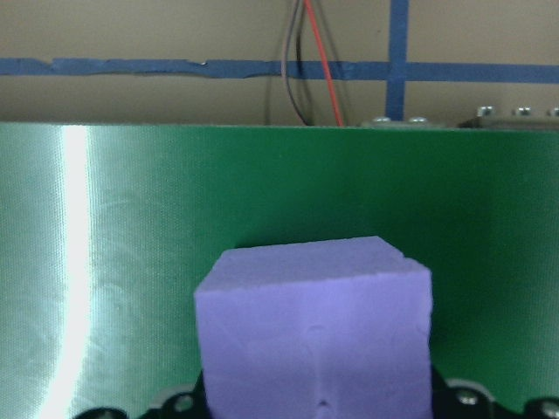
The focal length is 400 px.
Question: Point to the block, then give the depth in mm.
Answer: x=314, y=336, 113 millimeters

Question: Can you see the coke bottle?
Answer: no

